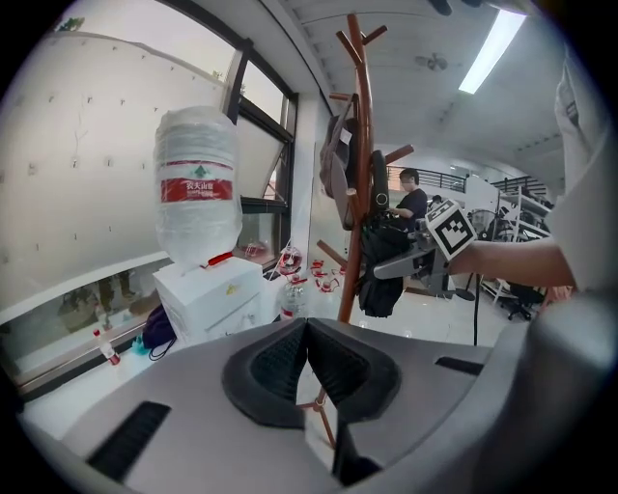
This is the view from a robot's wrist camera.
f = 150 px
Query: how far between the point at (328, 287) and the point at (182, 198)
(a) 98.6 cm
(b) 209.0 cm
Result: (a)
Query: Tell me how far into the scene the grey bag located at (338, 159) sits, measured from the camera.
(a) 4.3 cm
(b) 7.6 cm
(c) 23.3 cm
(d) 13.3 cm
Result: (c)
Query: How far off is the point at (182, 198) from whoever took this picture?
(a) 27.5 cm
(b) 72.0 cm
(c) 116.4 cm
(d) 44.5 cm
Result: (a)
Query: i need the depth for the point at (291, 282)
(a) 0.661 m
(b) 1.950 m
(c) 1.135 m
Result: (c)
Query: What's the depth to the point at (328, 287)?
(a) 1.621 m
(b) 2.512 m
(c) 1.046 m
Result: (c)
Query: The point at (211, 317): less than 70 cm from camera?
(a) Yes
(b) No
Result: (a)
